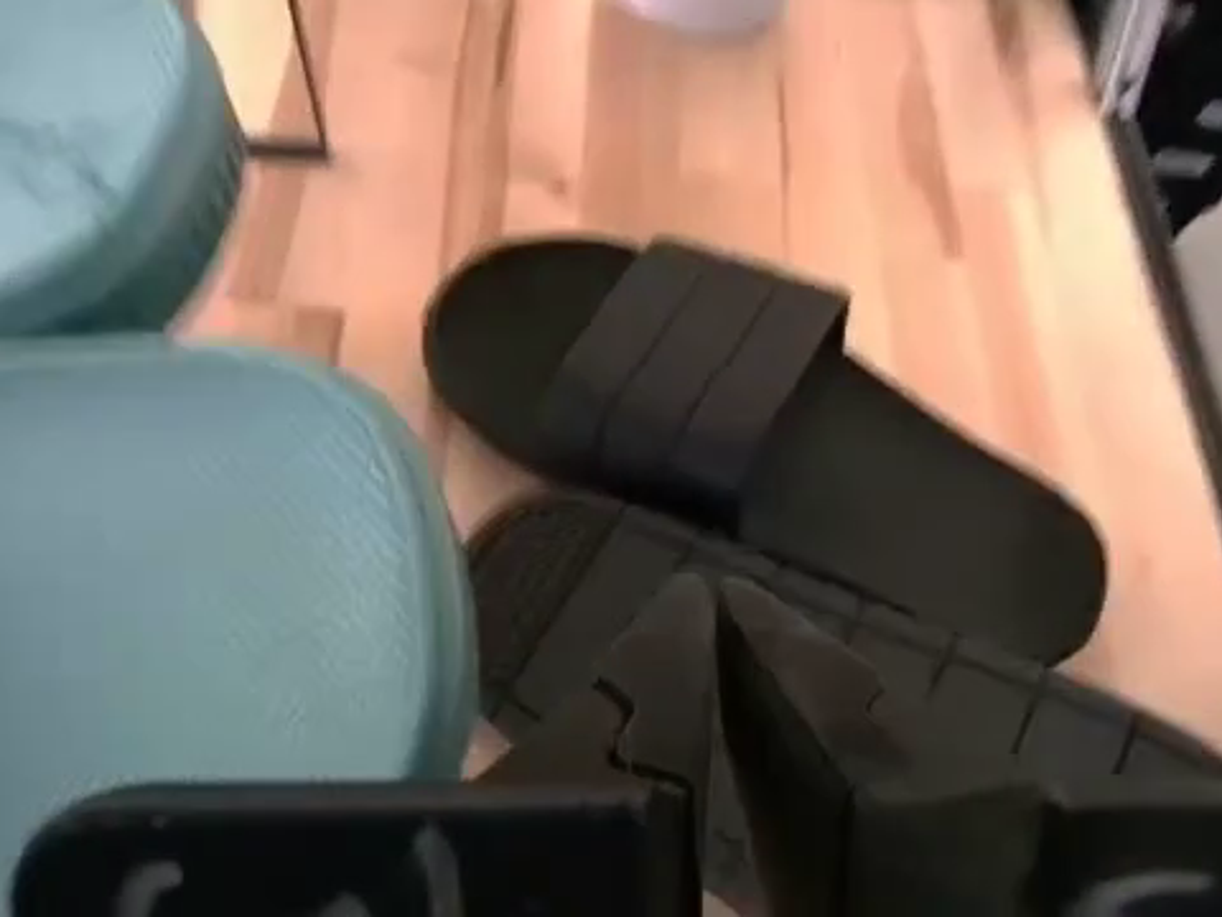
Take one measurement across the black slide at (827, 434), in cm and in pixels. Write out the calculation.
Actual span ≈ 26.5 cm
Edge pixels: (442, 288), (1094, 535)
Span in pixels = sqrt((1094 - 442)^2 + (535 - 288)^2) = 697 px
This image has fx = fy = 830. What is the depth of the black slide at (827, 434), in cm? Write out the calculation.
Distance from the camera = focal length * actual span / span in pixels = 830 * 26.5 / 697 = 31.6 cm
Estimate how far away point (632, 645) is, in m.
0.082
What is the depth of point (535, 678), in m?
0.247
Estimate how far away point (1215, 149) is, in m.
0.590
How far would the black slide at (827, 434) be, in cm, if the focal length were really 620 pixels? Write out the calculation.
Distance from the camera = focal length * actual span / span in pixels = 620 * 26.5 / 697 = 23.6 cm
